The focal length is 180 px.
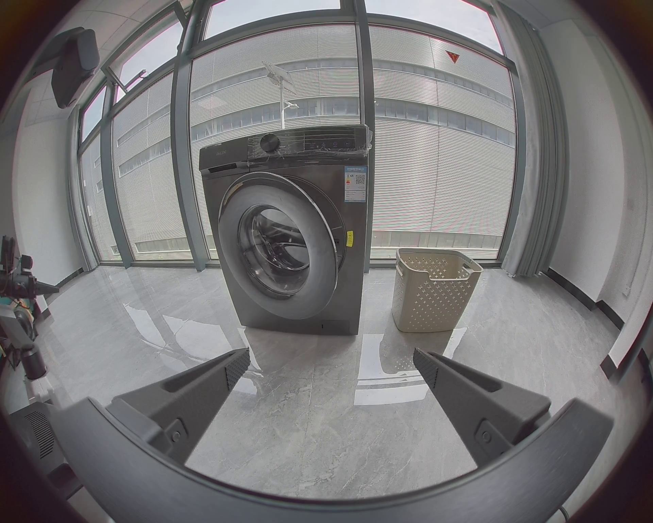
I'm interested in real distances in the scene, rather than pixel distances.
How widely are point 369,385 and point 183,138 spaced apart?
6.713 feet

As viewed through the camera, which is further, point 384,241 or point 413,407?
point 384,241

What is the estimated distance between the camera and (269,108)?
99.0 centimetres

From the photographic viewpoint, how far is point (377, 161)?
3.559ft

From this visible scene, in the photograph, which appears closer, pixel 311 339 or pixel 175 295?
pixel 311 339

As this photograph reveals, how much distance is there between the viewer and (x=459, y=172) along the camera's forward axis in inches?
41.92

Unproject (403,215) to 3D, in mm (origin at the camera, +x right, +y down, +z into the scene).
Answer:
(575, -351, 1262)

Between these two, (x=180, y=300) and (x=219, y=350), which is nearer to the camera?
(x=219, y=350)

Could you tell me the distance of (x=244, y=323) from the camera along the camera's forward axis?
32.46 inches

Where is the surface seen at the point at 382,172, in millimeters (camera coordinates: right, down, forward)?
(378, -617, 1120)

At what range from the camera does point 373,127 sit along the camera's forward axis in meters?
0.93

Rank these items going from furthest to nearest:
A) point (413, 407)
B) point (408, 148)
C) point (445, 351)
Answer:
point (408, 148)
point (445, 351)
point (413, 407)

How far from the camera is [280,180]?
50.6cm

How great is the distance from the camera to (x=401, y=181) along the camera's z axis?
1.14 metres

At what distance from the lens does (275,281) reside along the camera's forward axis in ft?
2.27

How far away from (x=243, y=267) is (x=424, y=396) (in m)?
0.85

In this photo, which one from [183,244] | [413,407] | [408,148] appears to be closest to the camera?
[413,407]

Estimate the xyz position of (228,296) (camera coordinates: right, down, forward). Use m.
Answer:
(-0.671, 0.234, 1.096)

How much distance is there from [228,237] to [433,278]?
1.01m

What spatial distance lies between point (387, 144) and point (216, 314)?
1.54 meters

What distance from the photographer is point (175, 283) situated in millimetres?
1243

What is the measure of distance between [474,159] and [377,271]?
3.938ft

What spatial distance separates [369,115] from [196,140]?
138.2 cm
